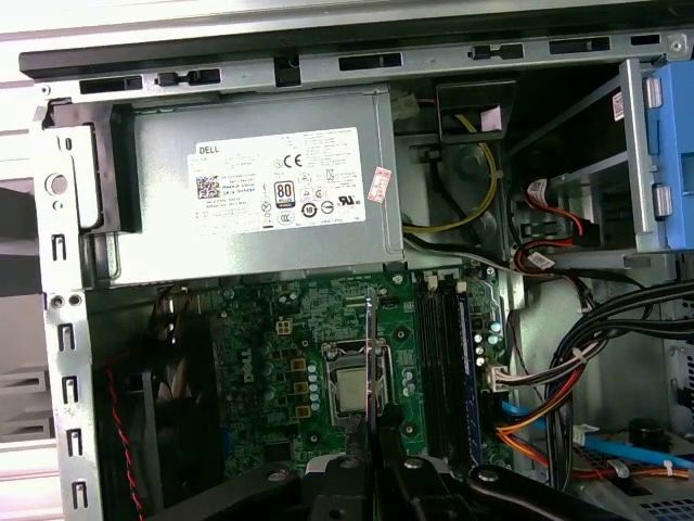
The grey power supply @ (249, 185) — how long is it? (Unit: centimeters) 11.5
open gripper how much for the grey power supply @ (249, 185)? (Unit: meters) 0.080
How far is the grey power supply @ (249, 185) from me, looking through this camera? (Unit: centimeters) 19.3
